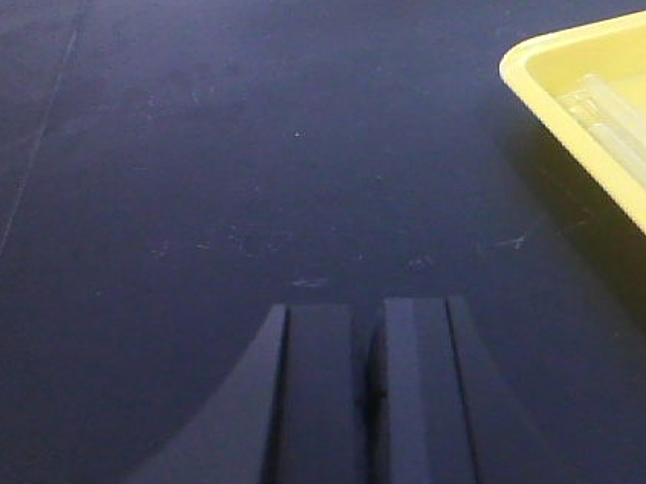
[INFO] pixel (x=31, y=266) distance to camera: 371 mm
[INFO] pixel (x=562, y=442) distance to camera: 256 mm
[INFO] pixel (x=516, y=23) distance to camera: 495 mm
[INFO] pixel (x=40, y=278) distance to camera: 363 mm
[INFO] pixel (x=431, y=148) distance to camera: 397 mm
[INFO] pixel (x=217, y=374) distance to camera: 302 mm
